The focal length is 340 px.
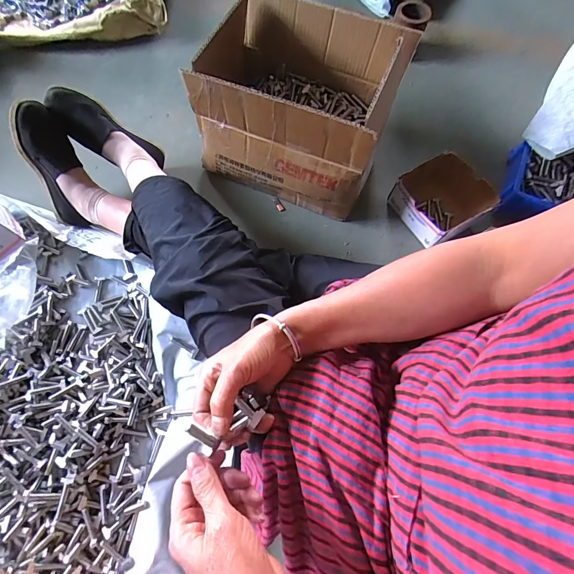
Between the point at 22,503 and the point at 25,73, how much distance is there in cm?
100.0

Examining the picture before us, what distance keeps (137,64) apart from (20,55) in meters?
0.324

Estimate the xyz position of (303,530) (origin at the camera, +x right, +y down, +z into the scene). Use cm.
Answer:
(1.2, 22.4, 33.2)

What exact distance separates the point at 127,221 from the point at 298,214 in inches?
14.07

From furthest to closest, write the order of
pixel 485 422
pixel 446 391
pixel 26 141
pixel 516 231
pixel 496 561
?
pixel 26 141
pixel 516 231
pixel 446 391
pixel 485 422
pixel 496 561

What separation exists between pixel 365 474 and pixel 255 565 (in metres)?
0.111

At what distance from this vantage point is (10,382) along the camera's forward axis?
552 millimetres

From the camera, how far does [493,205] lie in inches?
28.44

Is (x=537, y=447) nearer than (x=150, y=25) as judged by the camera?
Yes

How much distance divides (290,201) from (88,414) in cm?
57.0

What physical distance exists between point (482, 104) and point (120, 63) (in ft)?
3.096

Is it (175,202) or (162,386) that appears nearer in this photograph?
(175,202)

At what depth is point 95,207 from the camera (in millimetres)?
625

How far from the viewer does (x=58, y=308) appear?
647 mm

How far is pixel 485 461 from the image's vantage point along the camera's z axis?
7.59 inches

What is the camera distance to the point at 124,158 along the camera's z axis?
63.1 cm

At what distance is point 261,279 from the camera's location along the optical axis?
43.6 centimetres

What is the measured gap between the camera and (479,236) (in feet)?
1.127

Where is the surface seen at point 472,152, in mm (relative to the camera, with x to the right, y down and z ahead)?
(448, -334, 865)

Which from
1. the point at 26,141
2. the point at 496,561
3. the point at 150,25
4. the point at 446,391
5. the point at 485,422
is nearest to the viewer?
the point at 496,561

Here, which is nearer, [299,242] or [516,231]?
[516,231]

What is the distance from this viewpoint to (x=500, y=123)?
889mm

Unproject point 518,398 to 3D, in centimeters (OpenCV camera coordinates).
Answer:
(11.9, 5.7, 19.4)
